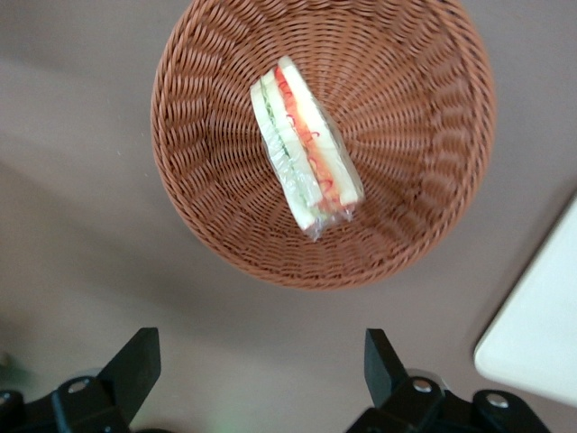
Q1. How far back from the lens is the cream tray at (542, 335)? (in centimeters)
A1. Approx. 40.6 cm

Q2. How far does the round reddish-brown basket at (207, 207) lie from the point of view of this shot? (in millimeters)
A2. Approx. 353 mm

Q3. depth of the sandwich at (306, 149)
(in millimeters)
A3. Approx. 258 mm

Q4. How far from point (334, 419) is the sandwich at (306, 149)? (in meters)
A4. Approx. 0.410 m

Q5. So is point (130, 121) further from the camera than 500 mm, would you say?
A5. No

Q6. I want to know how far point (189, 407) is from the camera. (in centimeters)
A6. Approx. 50.9 cm

